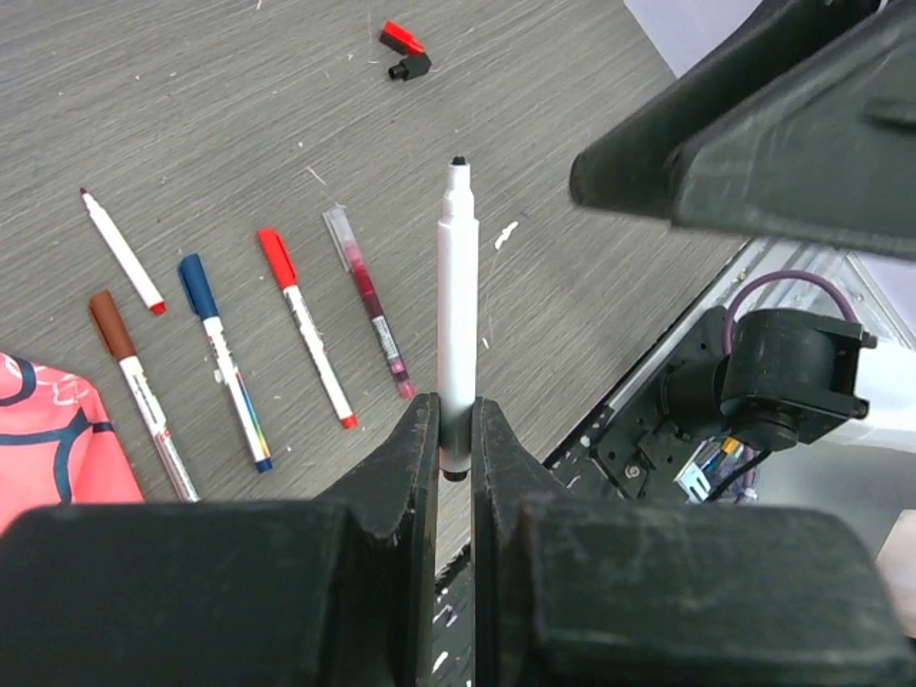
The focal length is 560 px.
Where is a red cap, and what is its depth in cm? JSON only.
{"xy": [272, 242], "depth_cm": 36.5}
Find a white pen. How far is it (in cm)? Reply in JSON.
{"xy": [153, 301], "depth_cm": 33.4}
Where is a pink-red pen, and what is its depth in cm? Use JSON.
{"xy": [335, 218], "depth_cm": 39.1}
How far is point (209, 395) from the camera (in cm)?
34.3
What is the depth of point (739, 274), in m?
0.540
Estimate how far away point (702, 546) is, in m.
0.033
